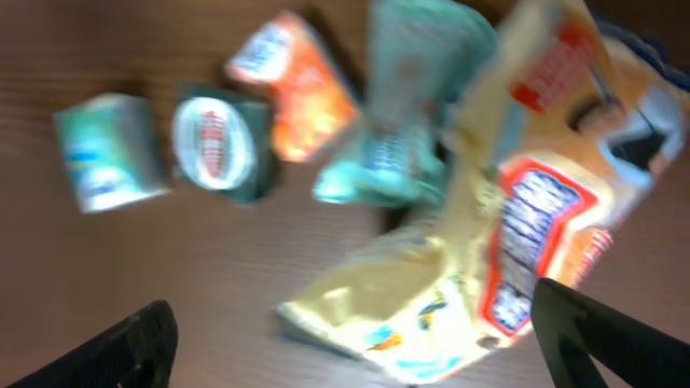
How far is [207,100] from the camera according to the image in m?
0.203

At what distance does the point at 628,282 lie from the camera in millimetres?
188

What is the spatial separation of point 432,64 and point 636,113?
86 millimetres

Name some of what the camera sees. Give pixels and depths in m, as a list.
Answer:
- green pouch (404, 108): 0.176 m
- snack bag (473, 248): 0.141 m

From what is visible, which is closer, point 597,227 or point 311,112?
point 597,227

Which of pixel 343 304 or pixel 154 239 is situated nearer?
pixel 343 304

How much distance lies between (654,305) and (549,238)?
0.354 feet

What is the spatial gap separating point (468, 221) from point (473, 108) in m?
0.048

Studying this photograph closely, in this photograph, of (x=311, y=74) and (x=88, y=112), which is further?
(x=88, y=112)

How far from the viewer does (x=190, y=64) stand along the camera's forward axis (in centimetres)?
25.5

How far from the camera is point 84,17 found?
0.916 ft

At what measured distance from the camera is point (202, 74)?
0.829ft

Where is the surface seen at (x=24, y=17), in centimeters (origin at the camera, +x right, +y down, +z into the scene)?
(-27.0, -14.9, 29.6)

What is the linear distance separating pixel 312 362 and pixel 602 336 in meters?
0.206

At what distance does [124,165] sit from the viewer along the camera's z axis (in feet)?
0.769

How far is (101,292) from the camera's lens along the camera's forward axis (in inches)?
11.31

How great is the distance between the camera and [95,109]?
0.238m

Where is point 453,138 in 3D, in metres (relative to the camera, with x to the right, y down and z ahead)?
(0.050, -0.024, 0.157)
